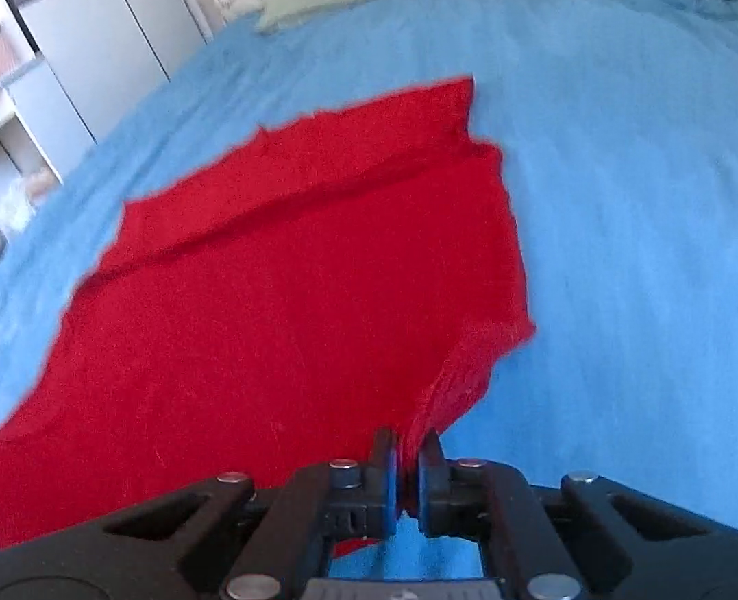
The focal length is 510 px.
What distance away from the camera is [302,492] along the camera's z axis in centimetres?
8.5

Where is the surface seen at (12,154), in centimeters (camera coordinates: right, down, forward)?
(-115.7, -48.3, 131.1)

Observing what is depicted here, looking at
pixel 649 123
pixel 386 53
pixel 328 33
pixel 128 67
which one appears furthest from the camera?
pixel 128 67

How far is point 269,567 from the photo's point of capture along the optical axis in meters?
0.061

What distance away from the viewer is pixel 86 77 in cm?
126.8

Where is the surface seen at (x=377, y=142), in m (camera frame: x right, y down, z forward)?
(0.007, -0.154, 0.487)

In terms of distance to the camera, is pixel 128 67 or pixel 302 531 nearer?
pixel 302 531

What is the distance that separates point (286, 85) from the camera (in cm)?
80.9

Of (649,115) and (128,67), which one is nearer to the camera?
(649,115)

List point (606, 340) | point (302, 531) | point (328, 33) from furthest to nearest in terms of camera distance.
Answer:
1. point (328, 33)
2. point (606, 340)
3. point (302, 531)

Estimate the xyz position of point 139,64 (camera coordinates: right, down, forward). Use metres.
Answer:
(-0.802, -0.818, 1.511)

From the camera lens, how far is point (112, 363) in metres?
0.394

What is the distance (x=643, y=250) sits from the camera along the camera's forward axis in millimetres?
276

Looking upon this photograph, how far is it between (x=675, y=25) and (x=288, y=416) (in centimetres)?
59.9

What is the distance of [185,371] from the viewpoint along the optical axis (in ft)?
1.147

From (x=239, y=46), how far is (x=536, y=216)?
1.252 metres

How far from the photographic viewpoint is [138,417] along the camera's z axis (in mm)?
335

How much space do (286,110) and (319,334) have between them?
48.6cm

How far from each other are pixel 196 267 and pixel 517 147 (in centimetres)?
30.1

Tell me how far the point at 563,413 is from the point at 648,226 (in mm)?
147

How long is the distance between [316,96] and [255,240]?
0.353 meters

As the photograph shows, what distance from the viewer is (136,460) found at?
1.002 feet

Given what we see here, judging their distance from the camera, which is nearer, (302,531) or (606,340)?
(302,531)
